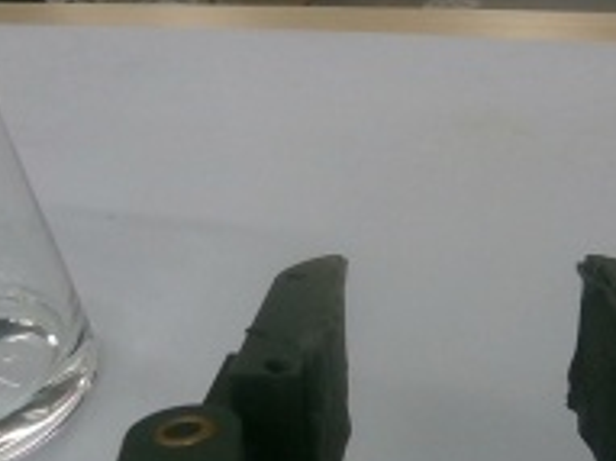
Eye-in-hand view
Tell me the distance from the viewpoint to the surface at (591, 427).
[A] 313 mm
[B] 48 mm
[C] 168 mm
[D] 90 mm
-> D
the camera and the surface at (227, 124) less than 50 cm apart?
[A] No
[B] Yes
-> B
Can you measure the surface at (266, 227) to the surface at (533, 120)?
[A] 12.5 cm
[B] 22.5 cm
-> A
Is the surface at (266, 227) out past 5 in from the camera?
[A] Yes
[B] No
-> A
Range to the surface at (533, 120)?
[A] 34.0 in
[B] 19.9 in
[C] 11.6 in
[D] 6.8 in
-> C
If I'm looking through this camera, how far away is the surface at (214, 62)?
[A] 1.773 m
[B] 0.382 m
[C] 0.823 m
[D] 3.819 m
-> B
